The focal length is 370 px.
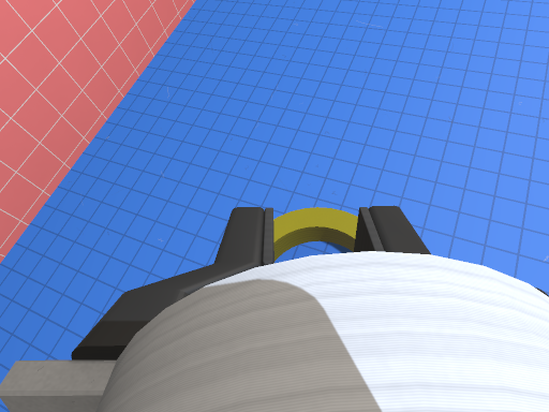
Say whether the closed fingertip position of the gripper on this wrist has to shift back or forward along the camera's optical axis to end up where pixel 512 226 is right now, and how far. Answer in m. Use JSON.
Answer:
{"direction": "forward", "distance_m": 0.135}

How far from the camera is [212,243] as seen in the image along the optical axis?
0.271 meters

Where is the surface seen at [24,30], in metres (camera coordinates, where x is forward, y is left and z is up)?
(0.511, 0.347, 0.243)

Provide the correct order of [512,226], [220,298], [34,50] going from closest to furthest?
[220,298] < [512,226] < [34,50]

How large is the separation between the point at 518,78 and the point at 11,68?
0.604 metres

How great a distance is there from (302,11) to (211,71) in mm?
115

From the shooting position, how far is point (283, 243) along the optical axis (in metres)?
0.245

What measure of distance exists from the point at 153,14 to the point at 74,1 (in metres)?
0.177

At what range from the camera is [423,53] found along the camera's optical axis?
323mm

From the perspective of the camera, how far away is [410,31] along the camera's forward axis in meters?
0.338

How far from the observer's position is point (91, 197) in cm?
31.2

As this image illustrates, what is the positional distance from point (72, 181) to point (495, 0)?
0.416m

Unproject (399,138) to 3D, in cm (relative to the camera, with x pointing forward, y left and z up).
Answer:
(28.5, -9.7, 5.2)

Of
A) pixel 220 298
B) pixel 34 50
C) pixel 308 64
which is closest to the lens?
pixel 220 298

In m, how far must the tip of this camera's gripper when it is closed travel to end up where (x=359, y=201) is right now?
0.171

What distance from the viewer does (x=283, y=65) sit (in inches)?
13.64

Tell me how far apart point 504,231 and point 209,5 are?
1.219 feet

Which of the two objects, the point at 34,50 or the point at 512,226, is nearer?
the point at 512,226

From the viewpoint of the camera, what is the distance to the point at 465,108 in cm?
28.7

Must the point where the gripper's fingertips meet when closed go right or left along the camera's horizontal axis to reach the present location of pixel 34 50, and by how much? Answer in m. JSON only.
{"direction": "left", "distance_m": 0.356}

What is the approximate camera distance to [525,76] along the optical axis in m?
0.291

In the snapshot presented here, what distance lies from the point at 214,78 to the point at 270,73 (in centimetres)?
5.5

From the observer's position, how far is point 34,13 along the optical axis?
0.517 m

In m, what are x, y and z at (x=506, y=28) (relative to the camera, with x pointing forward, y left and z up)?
(0.319, -0.201, 0.154)

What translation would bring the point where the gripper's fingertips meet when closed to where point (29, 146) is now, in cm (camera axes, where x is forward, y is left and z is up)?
(45.9, 38.5, 9.9)

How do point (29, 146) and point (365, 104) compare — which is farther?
point (29, 146)

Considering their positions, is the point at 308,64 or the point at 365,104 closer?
the point at 365,104
